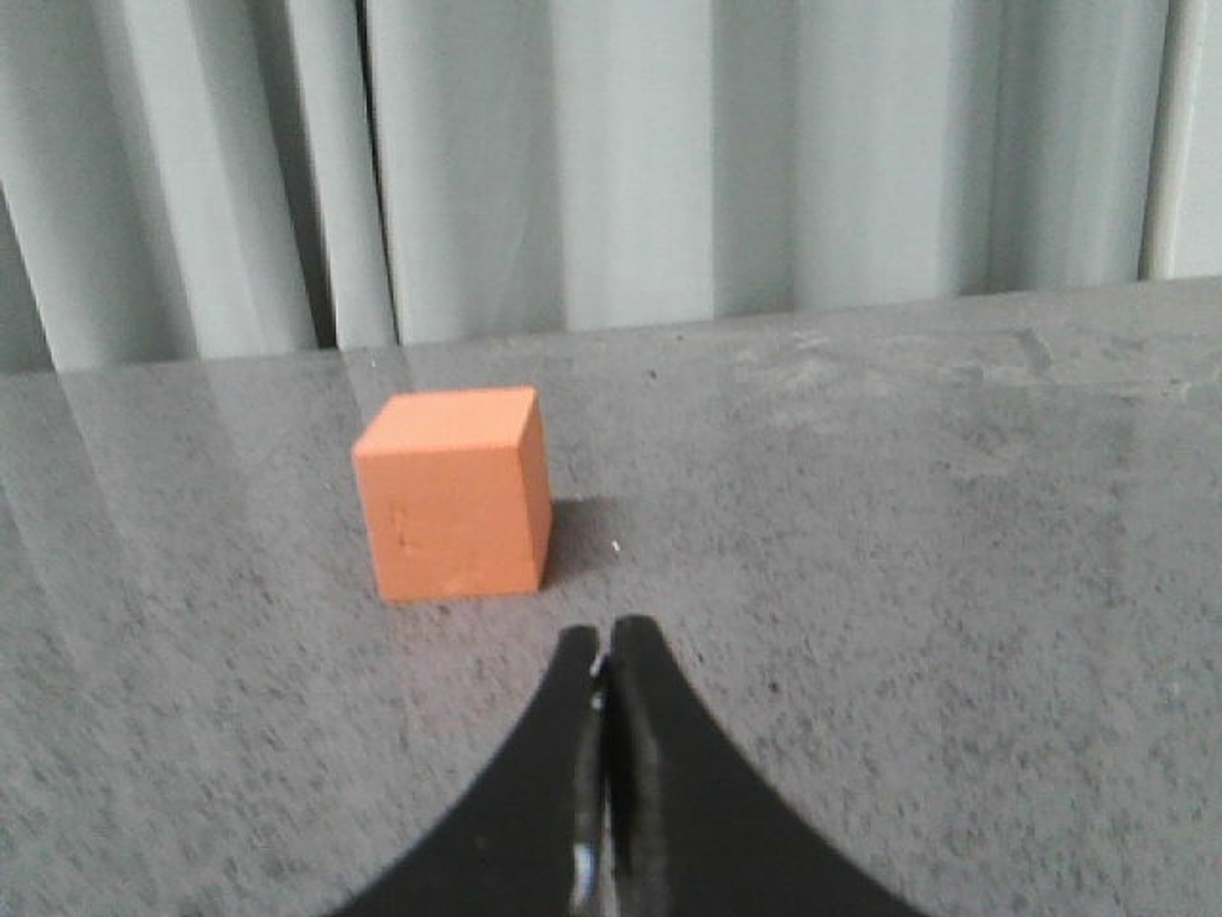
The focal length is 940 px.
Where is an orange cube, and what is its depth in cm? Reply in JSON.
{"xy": [451, 463], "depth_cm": 33.3}
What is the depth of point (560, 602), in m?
0.346
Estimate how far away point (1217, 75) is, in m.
0.607
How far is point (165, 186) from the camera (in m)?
0.636
